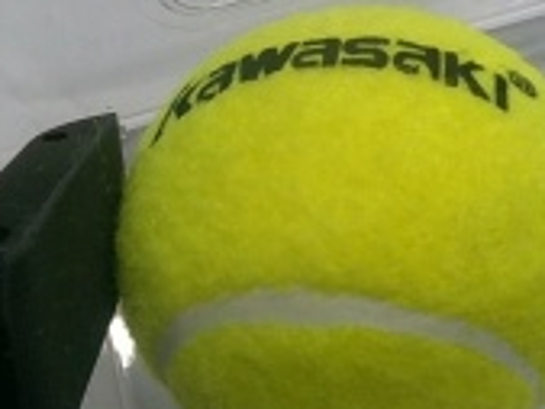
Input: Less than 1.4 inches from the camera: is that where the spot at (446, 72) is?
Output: No.
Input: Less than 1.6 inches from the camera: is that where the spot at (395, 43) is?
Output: No.
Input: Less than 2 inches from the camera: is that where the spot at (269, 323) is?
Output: No.
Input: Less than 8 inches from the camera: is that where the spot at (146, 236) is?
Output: Yes.
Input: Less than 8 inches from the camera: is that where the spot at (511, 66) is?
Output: Yes.
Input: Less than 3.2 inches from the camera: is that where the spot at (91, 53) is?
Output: No.
